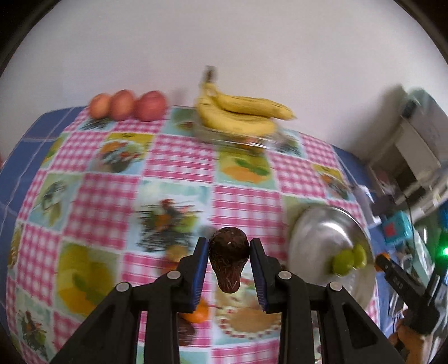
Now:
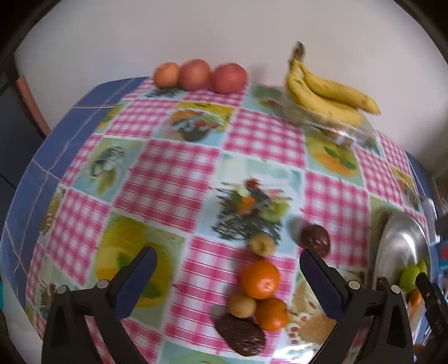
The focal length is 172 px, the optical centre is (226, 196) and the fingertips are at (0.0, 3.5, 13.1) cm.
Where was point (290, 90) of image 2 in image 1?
[199, 113]
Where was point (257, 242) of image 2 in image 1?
[172, 251]
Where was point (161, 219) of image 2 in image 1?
[100, 241]
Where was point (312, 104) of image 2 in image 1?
[220, 124]
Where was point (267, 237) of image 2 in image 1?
[181, 246]
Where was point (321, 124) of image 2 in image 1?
[229, 140]
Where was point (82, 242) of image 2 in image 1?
[44, 269]
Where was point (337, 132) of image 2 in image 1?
[247, 143]
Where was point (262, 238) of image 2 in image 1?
[176, 248]
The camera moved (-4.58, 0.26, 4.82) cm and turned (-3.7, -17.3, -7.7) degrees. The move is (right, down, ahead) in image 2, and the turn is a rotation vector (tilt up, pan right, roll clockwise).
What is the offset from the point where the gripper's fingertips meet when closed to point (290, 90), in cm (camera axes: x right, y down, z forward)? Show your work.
Same point in image 1: (199, 113)
Lens distortion: too large to triangulate
Depth by eye ≈ 22.6 cm
Right of the camera ≈ 10.3 cm
Down from the camera ≈ -17.3 cm
From the fingertips = (right, down, depth) − fingertips = (10.3, -17.3, 22.6) − (0.0, 3.5, 13.1) = (10.3, -20.8, 9.5) cm
Between the fingers? no
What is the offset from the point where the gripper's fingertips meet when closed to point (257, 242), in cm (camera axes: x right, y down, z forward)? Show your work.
Same point in image 1: (172, 251)
Lens distortion: too large to triangulate
Depth by eye ≈ 17.4 cm
Right of the camera = (x − centre x) × depth / focal length = (257 − 226) × 17.4 / 172 = 3.1 cm
Down from the camera = (y − centre y) × depth / focal length = (242 − 196) × 17.4 / 172 = 4.7 cm
From the fingertips = (right, down, depth) − fingertips = (3.1, 4.7, 17.4) − (0.0, 3.5, 13.1) = (3.1, 1.2, 4.3) cm
Between the fingers? no
